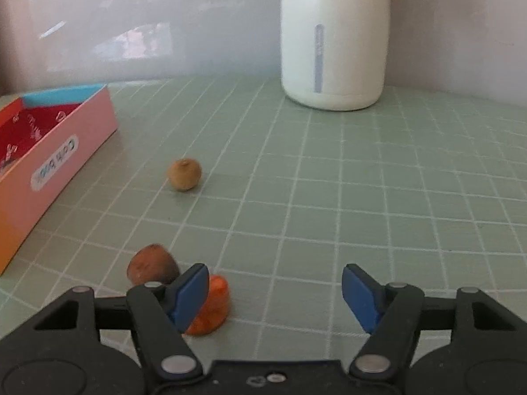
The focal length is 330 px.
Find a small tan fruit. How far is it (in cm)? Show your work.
Pixel: (185, 172)
Opposite edges: (168, 179), (201, 169)
Apparent size = sqrt((201 - 168)^2 + (179 - 169)^2) = 34 px
Actual size: about 2.8 cm
Depth = focal length * actual size / apparent size = 330 * 2.8 / 34 = 27.2 cm
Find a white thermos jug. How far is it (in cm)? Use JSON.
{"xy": [334, 33], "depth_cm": 31.3}
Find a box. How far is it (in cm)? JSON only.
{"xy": [35, 162], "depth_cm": 22.7}
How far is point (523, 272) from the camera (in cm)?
18.4
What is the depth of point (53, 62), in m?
0.540
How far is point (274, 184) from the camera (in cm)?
27.1
